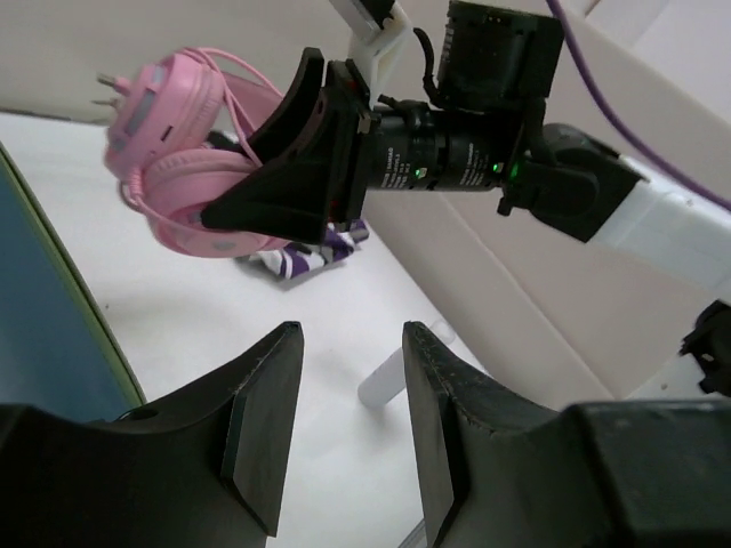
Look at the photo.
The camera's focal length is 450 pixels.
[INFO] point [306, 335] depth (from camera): 63 centimetres.
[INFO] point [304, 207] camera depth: 29 centimetres.
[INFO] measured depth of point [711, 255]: 32 centimetres.
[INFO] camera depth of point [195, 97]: 29 centimetres.
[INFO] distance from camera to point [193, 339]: 51 centimetres.
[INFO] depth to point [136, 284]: 51 centimetres.
